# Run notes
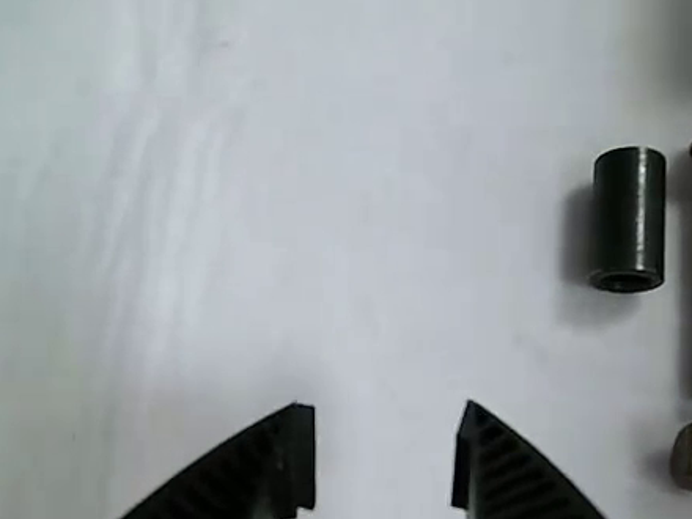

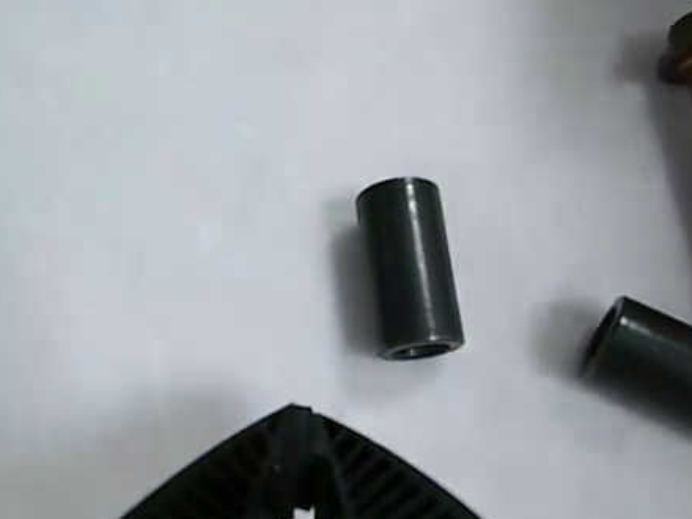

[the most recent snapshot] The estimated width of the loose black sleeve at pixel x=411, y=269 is 17 mm.
